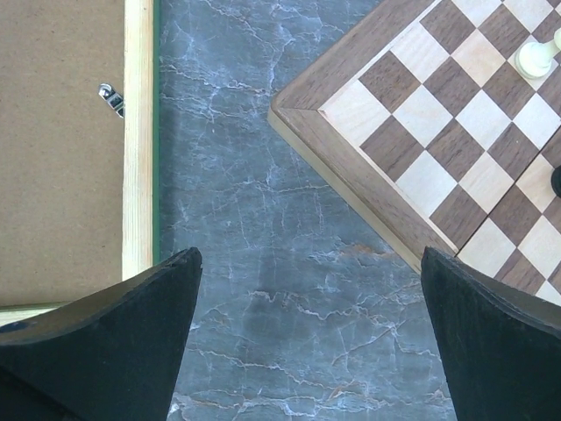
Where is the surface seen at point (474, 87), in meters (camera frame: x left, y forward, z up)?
(-0.127, 0.237, 0.081)

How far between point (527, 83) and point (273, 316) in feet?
0.75

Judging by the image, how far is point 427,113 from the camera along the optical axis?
23.0cm

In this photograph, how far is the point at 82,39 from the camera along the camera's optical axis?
0.22 metres

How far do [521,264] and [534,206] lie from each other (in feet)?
0.13

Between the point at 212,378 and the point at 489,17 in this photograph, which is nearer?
the point at 212,378

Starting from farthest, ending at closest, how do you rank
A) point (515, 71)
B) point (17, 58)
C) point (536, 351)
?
point (515, 71), point (17, 58), point (536, 351)

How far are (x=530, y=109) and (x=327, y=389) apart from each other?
0.744ft

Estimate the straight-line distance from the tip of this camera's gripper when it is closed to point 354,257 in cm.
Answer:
9.8

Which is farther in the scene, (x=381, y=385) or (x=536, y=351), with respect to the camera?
(x=381, y=385)

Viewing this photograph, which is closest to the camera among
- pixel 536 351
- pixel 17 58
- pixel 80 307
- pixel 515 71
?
pixel 536 351

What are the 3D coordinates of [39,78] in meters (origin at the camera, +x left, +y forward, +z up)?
(0.131, 0.217, 0.072)

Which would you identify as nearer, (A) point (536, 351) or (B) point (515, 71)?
(A) point (536, 351)

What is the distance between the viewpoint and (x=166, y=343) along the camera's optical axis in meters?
0.12

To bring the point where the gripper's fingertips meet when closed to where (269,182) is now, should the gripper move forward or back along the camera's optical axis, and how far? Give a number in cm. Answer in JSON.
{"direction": "forward", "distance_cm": 8.9}

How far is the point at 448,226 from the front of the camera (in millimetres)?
223

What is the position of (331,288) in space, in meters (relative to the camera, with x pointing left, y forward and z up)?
(-0.033, 0.236, -0.049)

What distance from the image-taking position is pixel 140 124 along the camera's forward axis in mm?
213

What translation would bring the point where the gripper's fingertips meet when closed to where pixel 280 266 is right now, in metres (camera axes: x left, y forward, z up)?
(0.011, 0.084, -0.016)

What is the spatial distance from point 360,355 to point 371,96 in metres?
0.16

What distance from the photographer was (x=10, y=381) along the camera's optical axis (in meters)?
0.06

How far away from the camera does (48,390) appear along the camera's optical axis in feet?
0.22

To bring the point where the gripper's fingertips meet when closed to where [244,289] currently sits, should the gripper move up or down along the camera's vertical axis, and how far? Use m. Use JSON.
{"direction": "down", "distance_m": 0.030}

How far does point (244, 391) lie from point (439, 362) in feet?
0.41

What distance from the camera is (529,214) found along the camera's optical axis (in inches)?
9.09

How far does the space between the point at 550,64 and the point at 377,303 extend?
0.647 ft

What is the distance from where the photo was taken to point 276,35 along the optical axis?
0.25m
